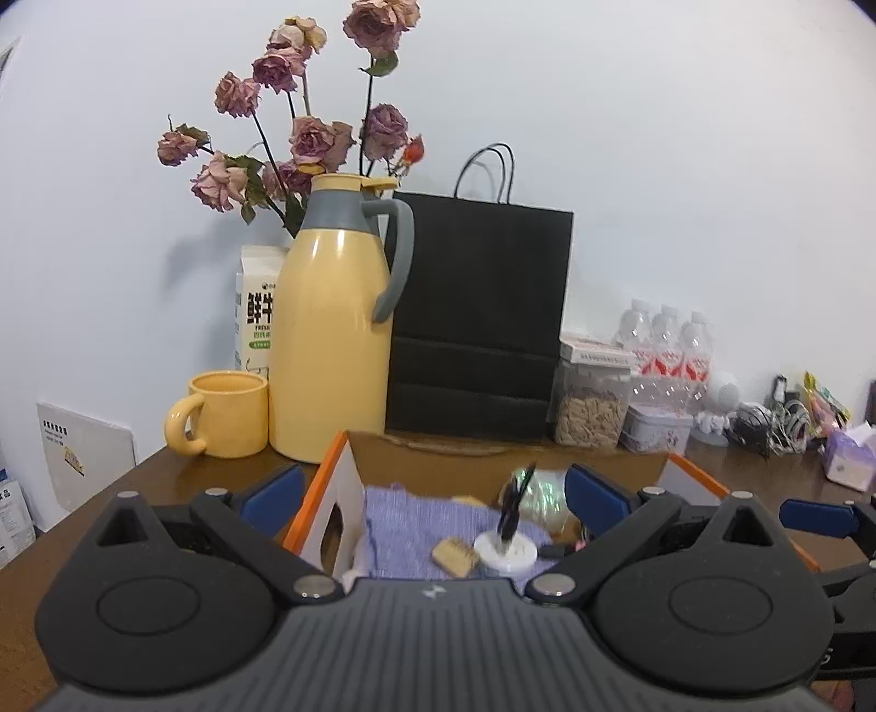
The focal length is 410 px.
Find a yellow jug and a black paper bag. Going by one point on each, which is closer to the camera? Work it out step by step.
Yellow jug: pixel (335, 295), depth ~ 40.0 cm
Black paper bag: pixel (479, 313), depth ~ 54.8 cm
Comparison: 40.0 < 54.8
Closer to the camera: yellow jug
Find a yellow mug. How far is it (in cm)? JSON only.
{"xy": [226, 404], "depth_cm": 39.2}
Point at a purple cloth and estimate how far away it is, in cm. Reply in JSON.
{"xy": [405, 525], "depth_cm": 22.3}
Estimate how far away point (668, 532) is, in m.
0.080
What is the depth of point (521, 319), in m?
0.543
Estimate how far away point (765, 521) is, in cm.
6.7
